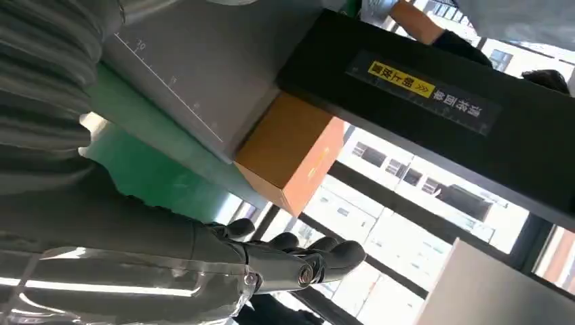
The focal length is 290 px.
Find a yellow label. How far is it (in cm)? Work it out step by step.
Location: (402, 79)
Edge pixels: (371, 65), (431, 92)
Size in the image = √((431 − 371)² + (92 − 65)²) = 66 px
Actual size ≈ 9.3 cm
Distance from the camera = focal length × actual size / size in the image = 290 × 9.3 / 66 = 40.9 cm
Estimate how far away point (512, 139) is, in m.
0.365
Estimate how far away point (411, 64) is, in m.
0.420
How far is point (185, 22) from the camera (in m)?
0.269
